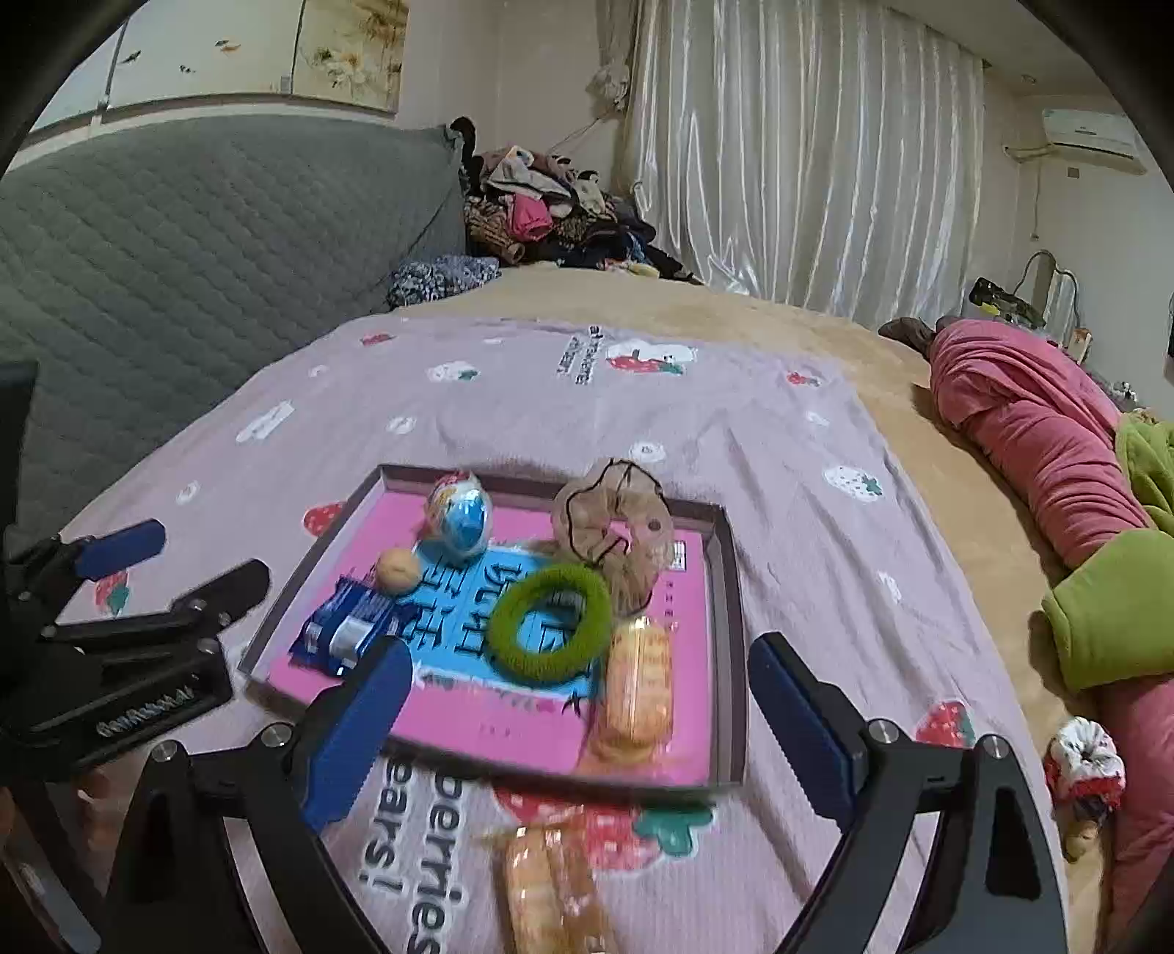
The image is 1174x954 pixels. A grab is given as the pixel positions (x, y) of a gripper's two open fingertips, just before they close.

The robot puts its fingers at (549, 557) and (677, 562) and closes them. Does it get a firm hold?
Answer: Yes

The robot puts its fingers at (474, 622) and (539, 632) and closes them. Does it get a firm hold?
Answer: Yes

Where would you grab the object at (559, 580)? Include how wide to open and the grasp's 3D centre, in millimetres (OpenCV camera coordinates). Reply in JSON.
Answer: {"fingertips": [[556, 615], [670, 626]], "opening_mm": 74, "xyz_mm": [20, 70, 285]}

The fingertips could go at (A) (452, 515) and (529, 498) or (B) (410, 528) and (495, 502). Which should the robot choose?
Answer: B

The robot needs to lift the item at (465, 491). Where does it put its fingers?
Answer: [[421, 542], [500, 510]]

